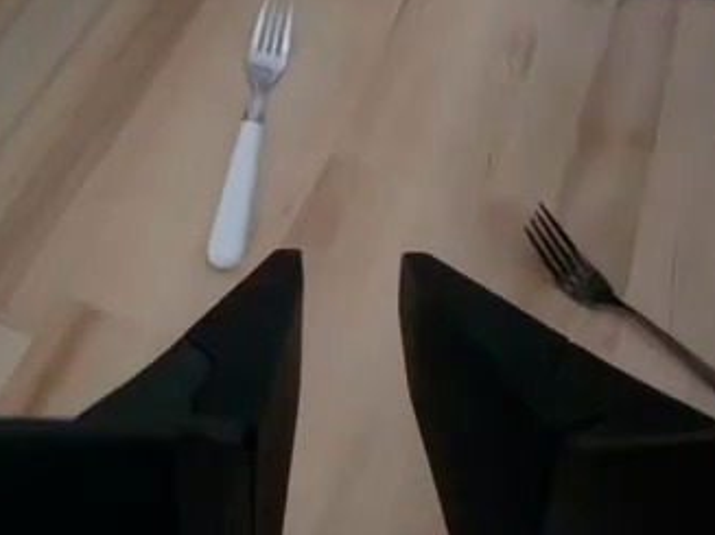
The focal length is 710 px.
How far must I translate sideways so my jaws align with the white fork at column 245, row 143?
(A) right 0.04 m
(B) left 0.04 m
B
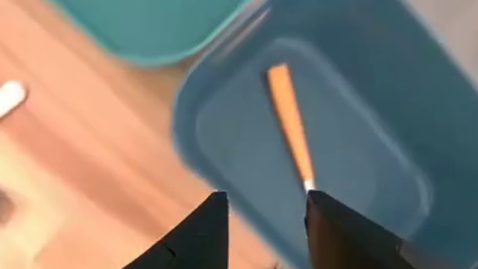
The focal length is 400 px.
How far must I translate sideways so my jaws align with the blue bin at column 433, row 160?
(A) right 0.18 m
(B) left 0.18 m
A
